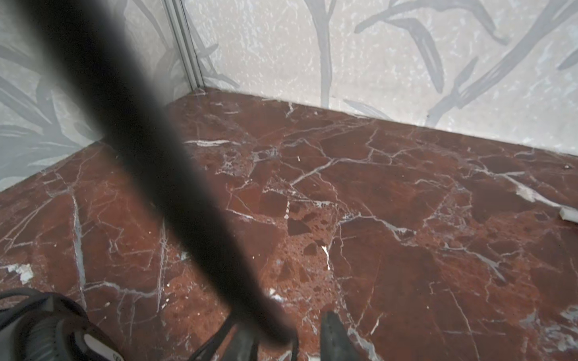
Work out how far the point at column 464, row 76 is from the camera's viewpoint.
=> 40 cm
From where this photo was taken, how far away is the point at column 523, row 351?
=> 20 cm
How much distance lies between the point at column 464, row 76 and the point at column 483, row 317, point to point?
=> 33 cm
Along the viewing direction, how far away is the point at column 483, row 317?
=> 22 cm
